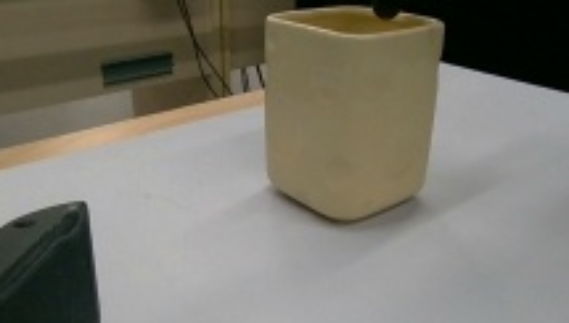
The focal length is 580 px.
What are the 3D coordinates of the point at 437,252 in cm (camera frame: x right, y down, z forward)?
(8.3, 4.9, 30.7)

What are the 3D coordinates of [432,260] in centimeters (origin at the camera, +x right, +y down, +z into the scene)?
(7.8, 5.2, 30.0)

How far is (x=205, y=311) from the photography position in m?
0.260

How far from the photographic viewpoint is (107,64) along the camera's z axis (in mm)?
1523

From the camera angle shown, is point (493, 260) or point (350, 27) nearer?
point (493, 260)

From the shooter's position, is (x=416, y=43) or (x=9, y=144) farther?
(x=9, y=144)

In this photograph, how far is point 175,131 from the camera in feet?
1.563

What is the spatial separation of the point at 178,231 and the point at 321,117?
10.3cm

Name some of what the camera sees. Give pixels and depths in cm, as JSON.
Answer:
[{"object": "cup", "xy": [350, 112], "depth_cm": 30.0}]

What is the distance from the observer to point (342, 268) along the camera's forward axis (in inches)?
11.50

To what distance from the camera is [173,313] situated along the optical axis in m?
0.258

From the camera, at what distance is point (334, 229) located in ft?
1.083

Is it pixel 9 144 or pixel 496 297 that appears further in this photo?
pixel 9 144

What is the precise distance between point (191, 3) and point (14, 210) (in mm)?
1339

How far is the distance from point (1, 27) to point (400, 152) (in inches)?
49.96

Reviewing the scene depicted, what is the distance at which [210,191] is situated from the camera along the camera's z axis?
14.69 inches

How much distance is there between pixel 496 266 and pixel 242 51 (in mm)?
1538

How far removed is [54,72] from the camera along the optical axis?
1.447 metres
